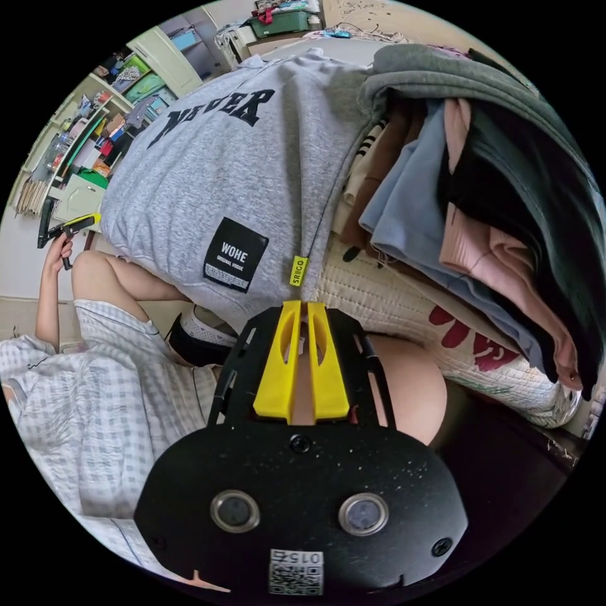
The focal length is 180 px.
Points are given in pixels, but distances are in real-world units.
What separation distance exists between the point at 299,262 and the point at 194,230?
0.502ft

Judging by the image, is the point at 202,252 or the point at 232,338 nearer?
the point at 202,252

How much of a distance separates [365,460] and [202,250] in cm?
25.0

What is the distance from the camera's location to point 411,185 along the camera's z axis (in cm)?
11.1

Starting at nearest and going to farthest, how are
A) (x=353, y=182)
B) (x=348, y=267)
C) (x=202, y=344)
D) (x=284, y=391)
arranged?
(x=284, y=391)
(x=353, y=182)
(x=348, y=267)
(x=202, y=344)

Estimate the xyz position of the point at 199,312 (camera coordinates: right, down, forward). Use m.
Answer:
(-0.307, 0.011, 0.464)

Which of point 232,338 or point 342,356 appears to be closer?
point 342,356

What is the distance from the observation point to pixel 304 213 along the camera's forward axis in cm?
15.6

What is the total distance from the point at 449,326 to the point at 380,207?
0.540 feet

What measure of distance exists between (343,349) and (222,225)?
0.196 metres

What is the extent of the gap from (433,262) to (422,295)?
0.221ft

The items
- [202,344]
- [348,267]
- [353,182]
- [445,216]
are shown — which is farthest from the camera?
[202,344]

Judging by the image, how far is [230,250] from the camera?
193mm

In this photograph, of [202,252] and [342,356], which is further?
[202,252]

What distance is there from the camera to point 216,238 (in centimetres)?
19.2

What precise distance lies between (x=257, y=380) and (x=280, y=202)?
18.0cm

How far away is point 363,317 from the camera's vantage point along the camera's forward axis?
201mm

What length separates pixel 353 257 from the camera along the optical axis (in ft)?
0.599

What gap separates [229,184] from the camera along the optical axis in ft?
0.575

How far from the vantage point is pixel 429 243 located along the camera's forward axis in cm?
11.2

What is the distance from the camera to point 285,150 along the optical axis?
16.9 cm

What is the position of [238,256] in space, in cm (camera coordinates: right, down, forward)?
(-7.8, -6.0, 19.4)

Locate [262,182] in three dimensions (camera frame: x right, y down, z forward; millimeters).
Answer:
(-49, -146, 173)
